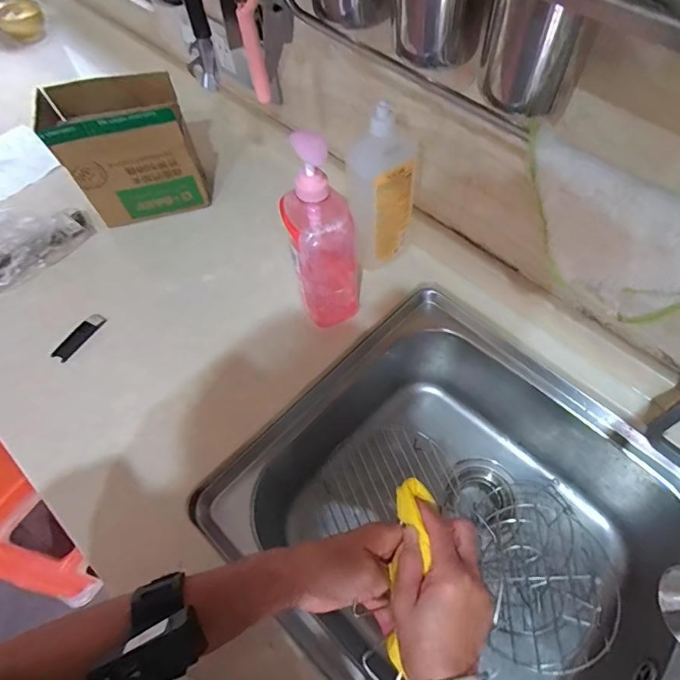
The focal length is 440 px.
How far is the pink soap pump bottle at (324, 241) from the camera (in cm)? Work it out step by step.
Endpoints: (294, 133), (345, 322)
Real span ≈ 23.3 cm
Span in pixels = √((345 − 294)² + (322 − 133)²) = 196 px
Depth = focal length × real span / span in pixels = 440 × 23.3 / 196 = 52.3 cm
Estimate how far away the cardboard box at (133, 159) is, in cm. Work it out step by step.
Endpoints: (37, 136), (178, 104)
Real span ≈ 21.7 cm
Span in pixels = √((178 − 37)² + (136 − 104)²) = 145 px
Depth = focal length × real span / span in pixels = 440 × 21.7 / 145 = 65.8 cm
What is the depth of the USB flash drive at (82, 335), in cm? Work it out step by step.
Endpoints: (56, 358), (101, 315)
Real span ≈ 8.3 cm
Span in pixels = √((101 − 56)² + (358 − 315)²) = 62 px
Depth = focal length × real span / span in pixels = 440 × 8.3 / 62 = 58.9 cm
